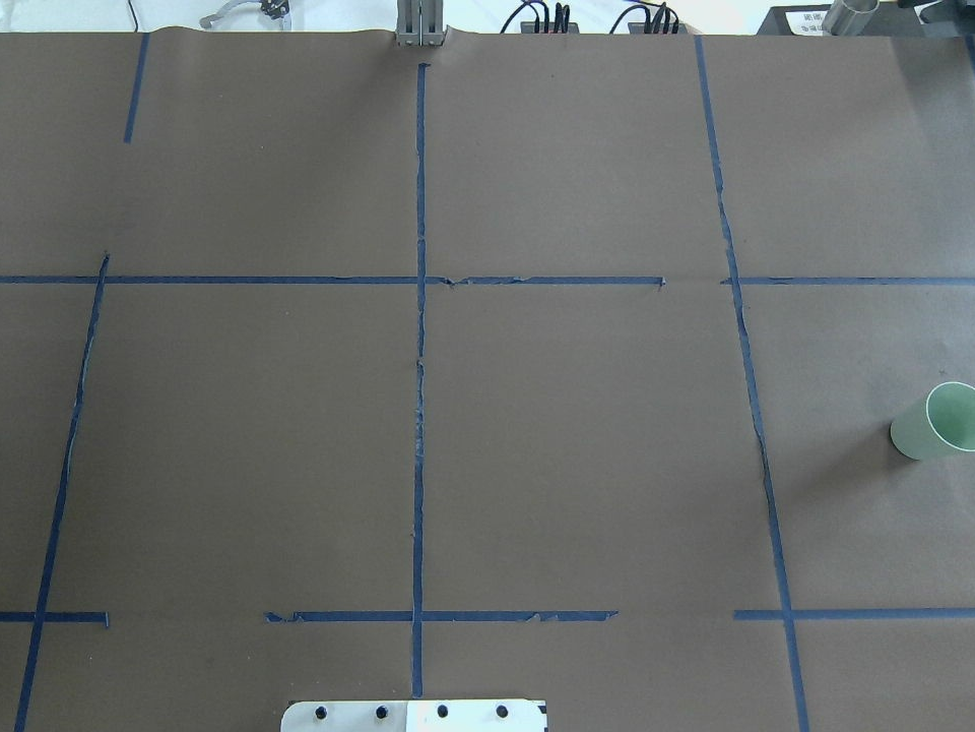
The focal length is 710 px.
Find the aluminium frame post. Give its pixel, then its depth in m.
(418, 22), 0.991 m
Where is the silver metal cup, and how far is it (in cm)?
(844, 17), 107.5 cm
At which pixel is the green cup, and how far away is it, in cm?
(957, 416), 79.7 cm
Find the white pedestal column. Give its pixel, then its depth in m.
(360, 715), 0.708 m
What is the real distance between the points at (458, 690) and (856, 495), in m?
0.495
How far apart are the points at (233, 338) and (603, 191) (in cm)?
51.6
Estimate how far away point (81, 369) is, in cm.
85.1
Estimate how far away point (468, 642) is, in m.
0.743
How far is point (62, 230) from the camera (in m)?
0.920
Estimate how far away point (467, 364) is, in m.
0.857
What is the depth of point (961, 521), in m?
0.795
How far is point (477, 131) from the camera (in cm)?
98.0
